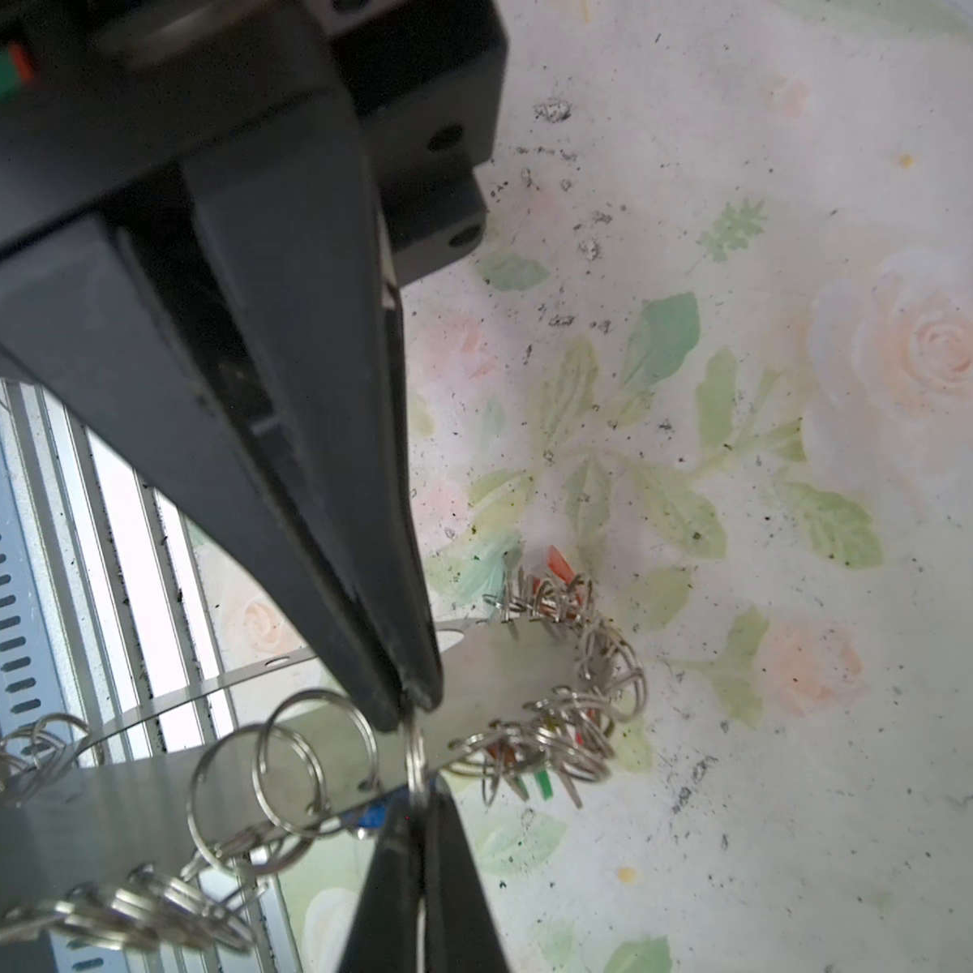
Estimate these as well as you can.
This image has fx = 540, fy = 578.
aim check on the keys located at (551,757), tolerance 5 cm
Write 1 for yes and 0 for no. 1
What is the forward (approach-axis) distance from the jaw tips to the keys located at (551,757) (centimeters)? 2.1 cm
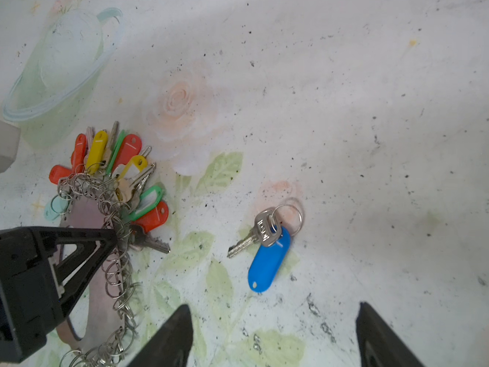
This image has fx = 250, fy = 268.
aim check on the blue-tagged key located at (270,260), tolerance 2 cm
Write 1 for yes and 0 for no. 0
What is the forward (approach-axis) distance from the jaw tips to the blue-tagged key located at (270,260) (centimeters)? 7.5 cm
